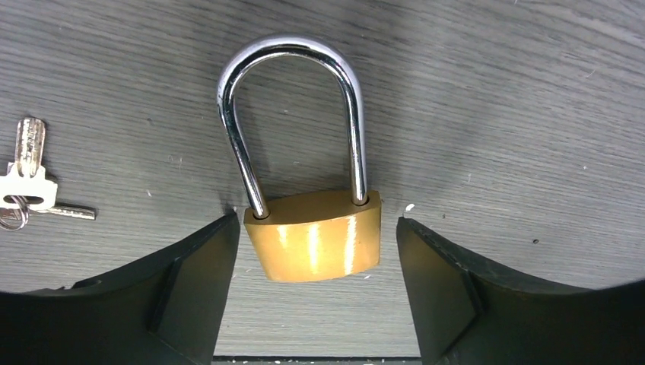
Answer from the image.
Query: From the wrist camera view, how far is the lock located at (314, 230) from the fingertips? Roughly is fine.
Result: ~0.02 metres.
